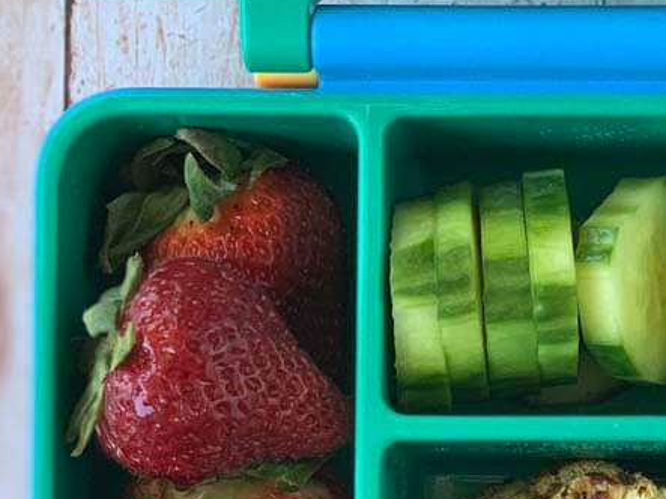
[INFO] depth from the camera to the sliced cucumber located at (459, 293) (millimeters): 492
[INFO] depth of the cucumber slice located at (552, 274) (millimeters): 490
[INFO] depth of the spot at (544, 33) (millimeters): 486
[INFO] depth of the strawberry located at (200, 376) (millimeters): 481
